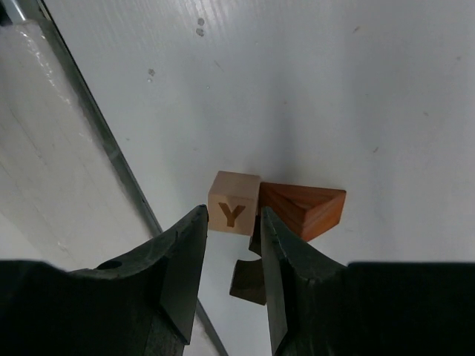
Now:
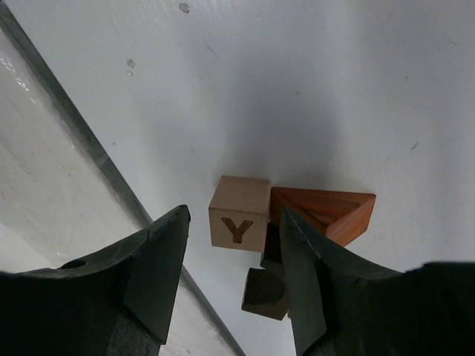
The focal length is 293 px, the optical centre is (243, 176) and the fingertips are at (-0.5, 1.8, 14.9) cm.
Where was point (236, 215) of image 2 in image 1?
[231, 201]
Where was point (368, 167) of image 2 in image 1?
[339, 167]
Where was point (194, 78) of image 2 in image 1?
[203, 88]
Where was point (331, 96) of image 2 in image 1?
[310, 106]
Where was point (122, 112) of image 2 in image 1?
[138, 112]
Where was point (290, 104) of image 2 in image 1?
[278, 112]
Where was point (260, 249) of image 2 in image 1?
[250, 233]
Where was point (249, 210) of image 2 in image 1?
[242, 196]
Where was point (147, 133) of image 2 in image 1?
[158, 132]
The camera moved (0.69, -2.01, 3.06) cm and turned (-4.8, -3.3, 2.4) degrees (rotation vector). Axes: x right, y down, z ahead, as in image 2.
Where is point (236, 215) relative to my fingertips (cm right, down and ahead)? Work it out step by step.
Same point in image 1: (231, 201)
Lens distortion: small
Corrected for the turn = (231, 201) rotated by (4.8, 3.3, -2.4) degrees = (248, 177)
Parallax in y = 177 - 215 = -38 px
Pixels from centre = 177 - 176 = 1 px
Depth = (focal length × move down - pixels from centre × move ahead) / parallax = (293 × (-2.01) - 1 × 3.06) / (-38) = (-588.93 - 3.06) / (-38) = -591.99 / (-38) = 15.6 cm
Right of the camera = (x - centre x) × depth / focal length = (236 - 243) × 15.6 / 293 = -0.4 cm
Down from the camera = (y - centre y) × depth / focal length = (215 - 176) × 15.6 / 293 = 2.1 cm
From the fingertips = (right, down, depth) - fingertips = (-0.4, 2.1, 15.6) - (-0.5, 1.8, 14.9) = (0.1, 0.3, 0.7) cm
Would closing now pinch that exact spot? yes
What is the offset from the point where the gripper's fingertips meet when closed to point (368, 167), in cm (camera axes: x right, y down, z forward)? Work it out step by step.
Same point in image 1: (339, 167)
Lens distortion: small
Corrected for the turn = (339, 167) rotated by (4.8, 3.3, -2.4) degrees = (358, 137)
Parallax in y = 137 - 167 = -30 px
Pixels from centre = 137 - 176 = -39 px
Depth = (focal length × move down - pixels from centre × move ahead) / parallax = (293 × (-2.01) - (-39) × 3.06) / (-30) = (-588.93 - (-119.34)) / (-30) = -469.59 / (-30) = 15.7 cm
Right of the camera = (x - centre x) × depth / focal length = (368 - 243) × 15.7 / 293 = 6.7 cm
Down from the camera = (y - centre y) × depth / focal length = (167 - 176) × 15.7 / 293 = -0.5 cm
From the fingertips = (right, down, depth) - fingertips = (6.7, -0.5, 15.7) - (-0.5, 1.8, 14.9) = (7.2, -2.3, 0.8) cm
Would closing now pinch that exact spot? no
